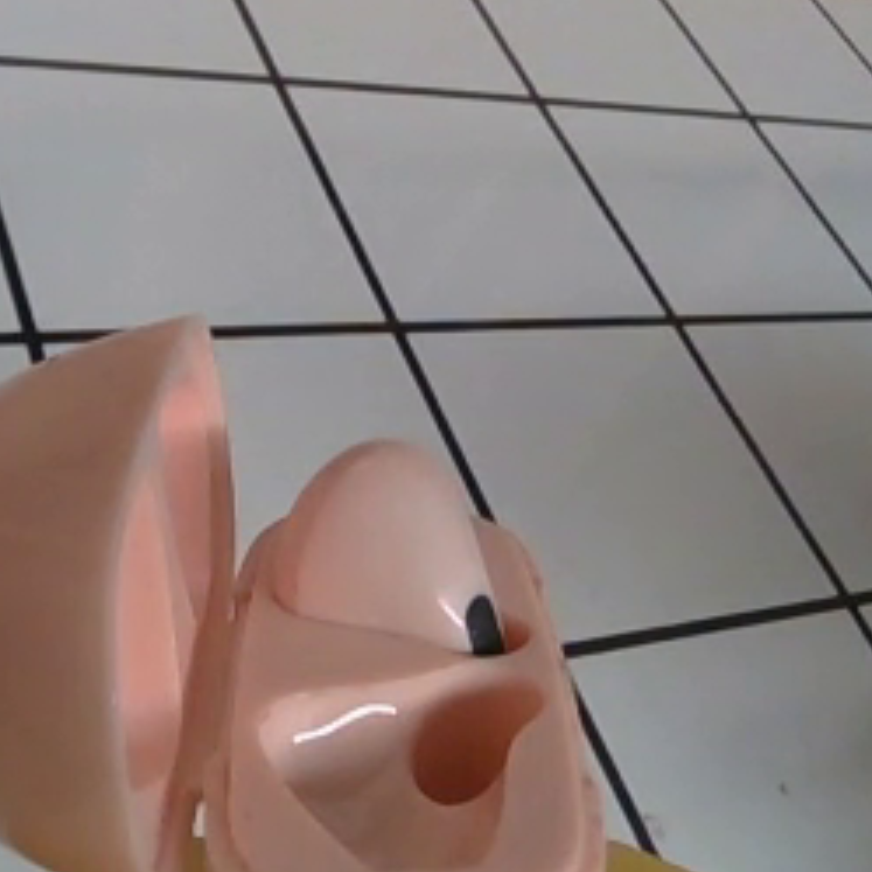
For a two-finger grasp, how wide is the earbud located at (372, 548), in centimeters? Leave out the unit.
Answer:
1.2
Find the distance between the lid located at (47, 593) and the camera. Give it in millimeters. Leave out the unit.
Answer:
65
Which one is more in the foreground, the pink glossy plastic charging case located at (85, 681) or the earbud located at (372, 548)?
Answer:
pink glossy plastic charging case
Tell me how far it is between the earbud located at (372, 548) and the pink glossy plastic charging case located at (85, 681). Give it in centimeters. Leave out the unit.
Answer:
2.5
